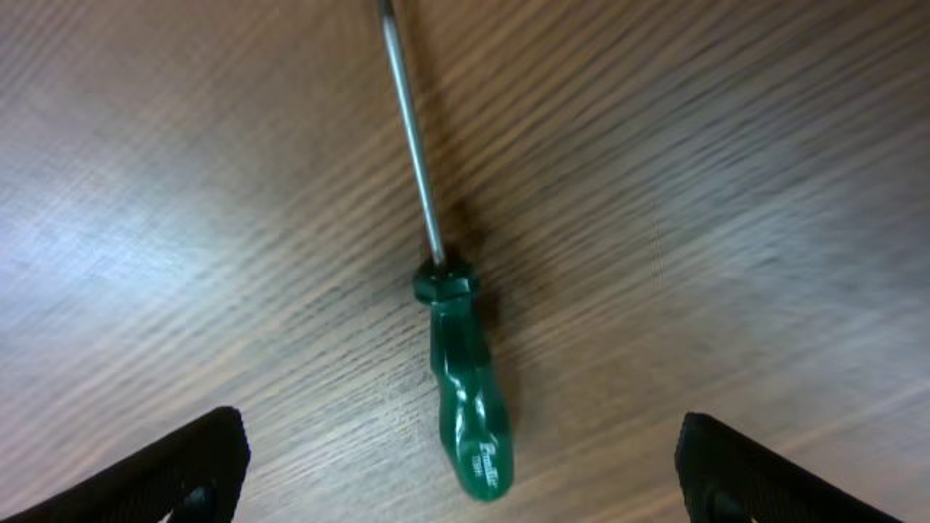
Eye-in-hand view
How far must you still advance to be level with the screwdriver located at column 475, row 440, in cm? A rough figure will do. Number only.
2
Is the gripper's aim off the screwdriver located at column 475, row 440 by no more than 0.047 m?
Yes.
